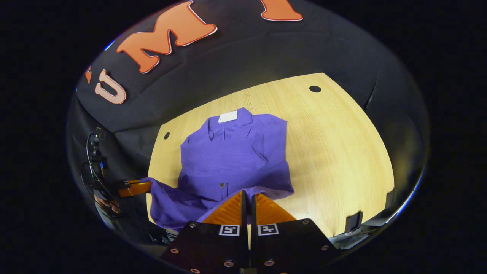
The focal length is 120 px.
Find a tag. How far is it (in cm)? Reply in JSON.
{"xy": [229, 116], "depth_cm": 50.8}
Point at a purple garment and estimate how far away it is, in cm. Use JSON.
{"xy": [234, 162], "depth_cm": 38.0}
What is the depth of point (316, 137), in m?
0.345
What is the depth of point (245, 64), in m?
0.425
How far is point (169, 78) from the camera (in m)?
0.400
